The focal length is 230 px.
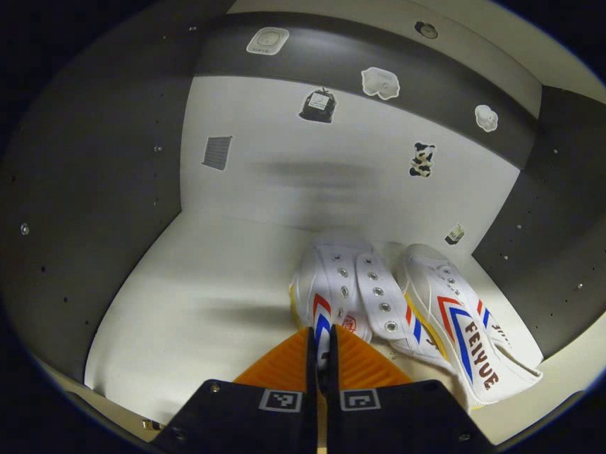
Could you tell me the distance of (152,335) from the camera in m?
0.129

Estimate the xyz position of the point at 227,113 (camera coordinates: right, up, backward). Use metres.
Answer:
(-0.084, 0.139, -0.206)

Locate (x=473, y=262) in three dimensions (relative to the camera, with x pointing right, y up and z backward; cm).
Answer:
(28.1, -6.6, -29.4)

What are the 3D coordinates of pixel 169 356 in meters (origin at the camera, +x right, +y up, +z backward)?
(-0.103, -0.107, -0.120)

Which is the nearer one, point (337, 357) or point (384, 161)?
point (337, 357)

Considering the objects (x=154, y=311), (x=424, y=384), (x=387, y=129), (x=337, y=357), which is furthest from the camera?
(x=387, y=129)

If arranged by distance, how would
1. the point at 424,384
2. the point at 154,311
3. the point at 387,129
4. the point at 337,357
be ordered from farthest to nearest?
the point at 387,129
the point at 154,311
the point at 337,357
the point at 424,384

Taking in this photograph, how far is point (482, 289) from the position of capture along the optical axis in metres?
0.237

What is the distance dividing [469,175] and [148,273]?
0.395 meters

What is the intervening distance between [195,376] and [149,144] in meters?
0.222

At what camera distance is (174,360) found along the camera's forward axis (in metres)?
0.118

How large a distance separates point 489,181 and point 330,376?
13.18 inches

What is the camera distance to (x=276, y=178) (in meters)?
0.249

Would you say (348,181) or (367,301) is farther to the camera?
(348,181)

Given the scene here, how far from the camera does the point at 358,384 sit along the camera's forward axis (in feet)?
0.233

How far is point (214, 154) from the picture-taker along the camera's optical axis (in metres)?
0.233

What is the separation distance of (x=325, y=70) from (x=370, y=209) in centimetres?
19.4

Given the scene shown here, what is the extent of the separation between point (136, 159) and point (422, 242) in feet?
1.216

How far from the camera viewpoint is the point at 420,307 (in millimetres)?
157

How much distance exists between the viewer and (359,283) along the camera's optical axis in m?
0.165

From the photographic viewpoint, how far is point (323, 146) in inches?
8.95

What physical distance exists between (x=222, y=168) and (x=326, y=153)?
0.119 metres

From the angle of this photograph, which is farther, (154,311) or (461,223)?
(461,223)
